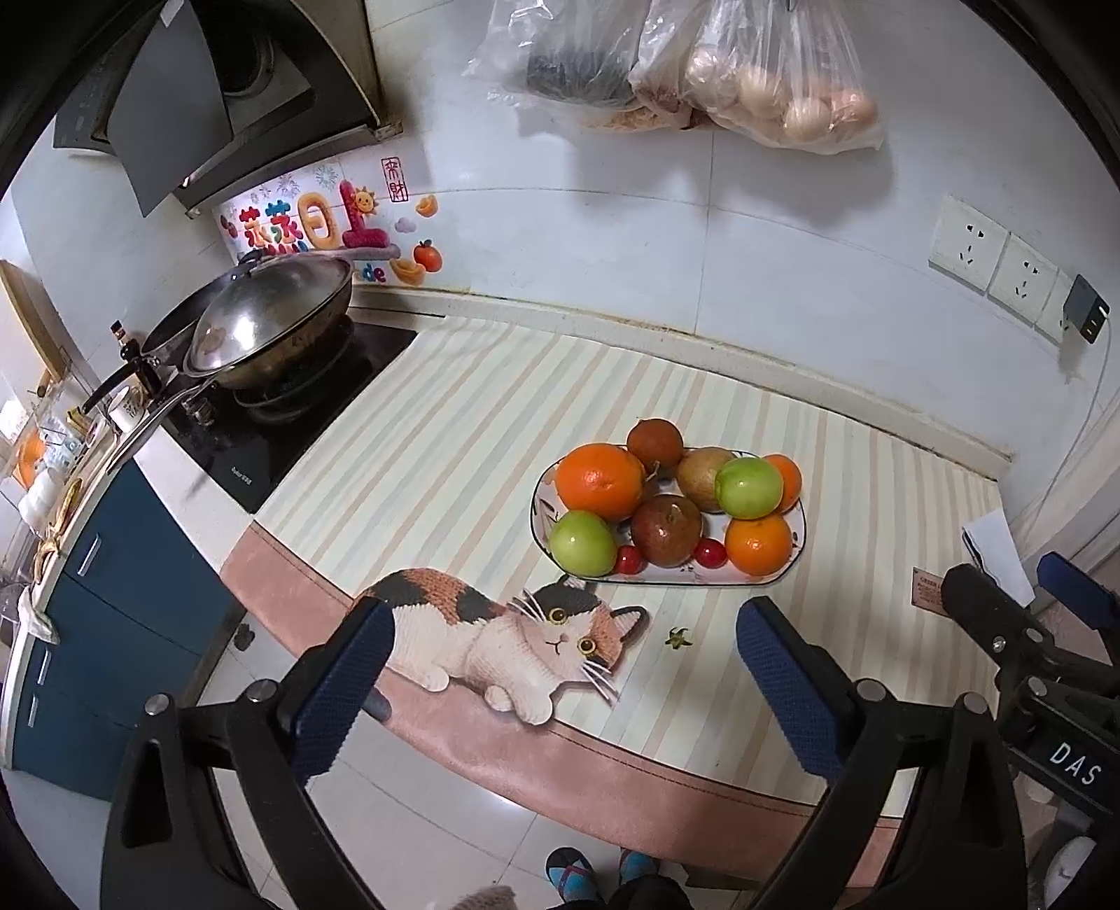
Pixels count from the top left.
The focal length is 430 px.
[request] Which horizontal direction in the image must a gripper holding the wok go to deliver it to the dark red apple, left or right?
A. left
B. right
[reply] B
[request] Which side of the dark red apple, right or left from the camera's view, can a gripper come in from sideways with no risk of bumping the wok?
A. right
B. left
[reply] A
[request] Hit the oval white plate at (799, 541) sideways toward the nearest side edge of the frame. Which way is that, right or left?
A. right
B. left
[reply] A
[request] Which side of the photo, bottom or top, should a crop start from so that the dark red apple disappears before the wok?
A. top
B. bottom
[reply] B
